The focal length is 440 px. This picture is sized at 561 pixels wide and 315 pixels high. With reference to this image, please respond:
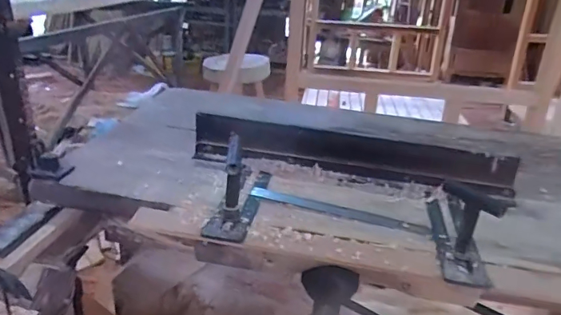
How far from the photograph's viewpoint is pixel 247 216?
2.233ft

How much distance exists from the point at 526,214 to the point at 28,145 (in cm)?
84.3

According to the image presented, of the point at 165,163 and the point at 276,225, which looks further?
the point at 165,163

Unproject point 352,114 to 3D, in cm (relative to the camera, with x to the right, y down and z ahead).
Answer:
(19.7, -11.6, 121.0)

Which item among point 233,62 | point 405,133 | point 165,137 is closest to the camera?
point 165,137

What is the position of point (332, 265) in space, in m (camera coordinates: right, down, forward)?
(0.074, 0.153, 0.628)

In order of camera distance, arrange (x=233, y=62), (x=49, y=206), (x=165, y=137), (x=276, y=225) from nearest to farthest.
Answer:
(x=276, y=225), (x=49, y=206), (x=165, y=137), (x=233, y=62)

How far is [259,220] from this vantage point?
674 mm

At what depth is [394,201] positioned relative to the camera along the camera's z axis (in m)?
0.765

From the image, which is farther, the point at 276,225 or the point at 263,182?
the point at 263,182

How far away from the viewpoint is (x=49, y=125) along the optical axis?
2611 millimetres

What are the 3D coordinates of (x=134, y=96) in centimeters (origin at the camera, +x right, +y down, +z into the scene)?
(-88.6, -37.2, 270.1)

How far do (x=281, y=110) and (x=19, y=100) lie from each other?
593 millimetres

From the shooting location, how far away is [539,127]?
1.692 metres

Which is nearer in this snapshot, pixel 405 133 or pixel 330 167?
pixel 330 167

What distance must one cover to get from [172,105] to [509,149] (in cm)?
77.8

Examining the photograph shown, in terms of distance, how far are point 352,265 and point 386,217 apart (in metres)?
0.143

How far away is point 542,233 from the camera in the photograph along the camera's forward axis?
0.720m

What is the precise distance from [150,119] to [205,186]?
0.294 meters

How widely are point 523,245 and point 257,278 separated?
23.01 inches

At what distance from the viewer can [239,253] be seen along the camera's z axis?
0.640m

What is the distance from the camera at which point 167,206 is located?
0.702 m

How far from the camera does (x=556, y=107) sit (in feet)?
6.343
